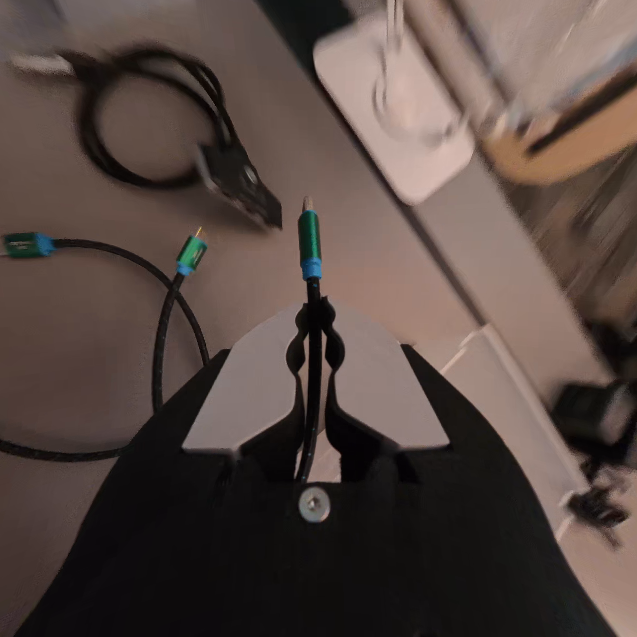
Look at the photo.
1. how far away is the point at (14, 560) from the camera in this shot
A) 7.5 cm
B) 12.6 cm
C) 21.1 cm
C
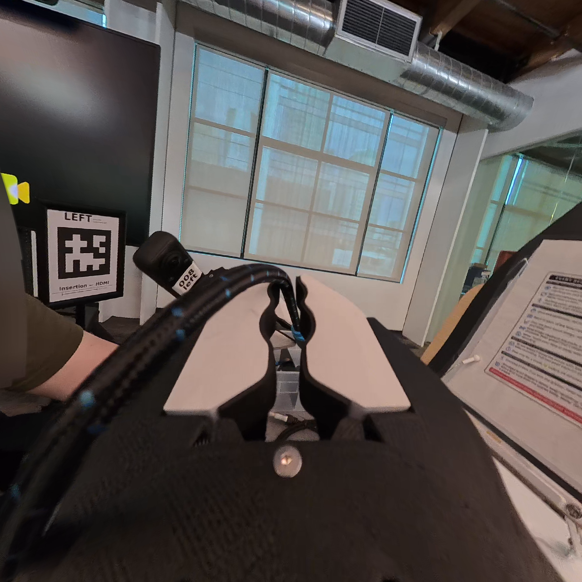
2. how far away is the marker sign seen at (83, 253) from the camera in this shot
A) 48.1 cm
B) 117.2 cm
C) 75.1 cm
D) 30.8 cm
C
